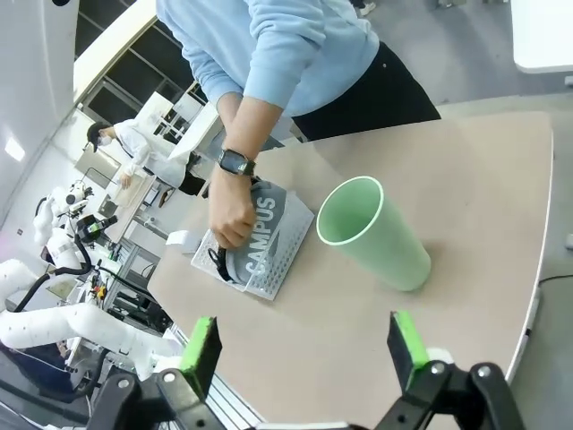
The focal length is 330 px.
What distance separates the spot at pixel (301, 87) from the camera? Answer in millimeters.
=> About 692 millimeters from the camera.
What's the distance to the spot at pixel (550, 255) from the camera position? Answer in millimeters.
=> Approximately 935 millimeters.
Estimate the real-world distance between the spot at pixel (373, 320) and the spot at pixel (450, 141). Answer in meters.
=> 0.314 meters or so.
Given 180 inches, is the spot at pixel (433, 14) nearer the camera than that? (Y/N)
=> Y
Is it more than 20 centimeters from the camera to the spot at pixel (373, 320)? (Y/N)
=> Y
